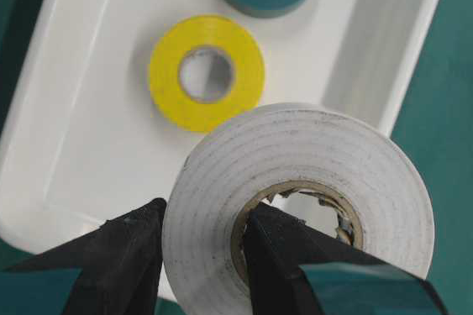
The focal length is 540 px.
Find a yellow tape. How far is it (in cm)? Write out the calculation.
Pixel: (216, 32)
Endpoints: (154, 99), (255, 43)
Size in pixels = √((255 − 154)² + (99 − 43)²) = 115 px
Actual size ≈ 7.5 cm
Distance = focal length × actual size ÷ size in pixels = 540 × 7.5 ÷ 115 = 35.2 cm
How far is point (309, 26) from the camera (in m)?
0.363
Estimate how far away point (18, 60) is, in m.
0.371
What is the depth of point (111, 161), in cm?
37.2
